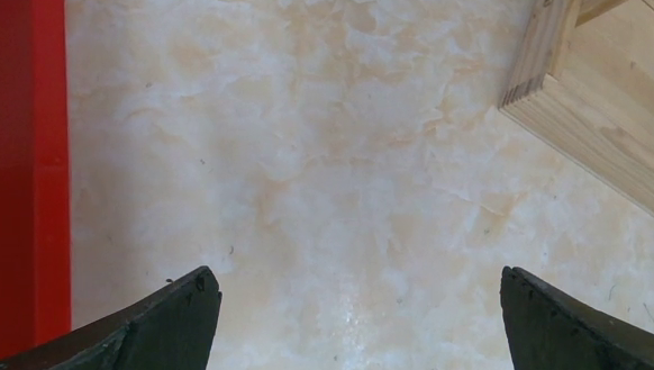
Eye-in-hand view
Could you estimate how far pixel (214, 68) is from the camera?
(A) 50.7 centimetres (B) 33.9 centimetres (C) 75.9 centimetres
B
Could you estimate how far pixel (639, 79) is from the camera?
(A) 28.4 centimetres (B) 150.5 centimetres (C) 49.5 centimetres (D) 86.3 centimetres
C
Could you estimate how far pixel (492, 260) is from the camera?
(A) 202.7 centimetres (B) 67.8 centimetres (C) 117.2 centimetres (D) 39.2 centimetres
D
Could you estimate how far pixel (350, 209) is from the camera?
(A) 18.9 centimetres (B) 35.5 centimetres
B
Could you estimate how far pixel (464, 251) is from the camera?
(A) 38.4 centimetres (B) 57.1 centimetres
A
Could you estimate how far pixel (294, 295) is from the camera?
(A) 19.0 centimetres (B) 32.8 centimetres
B
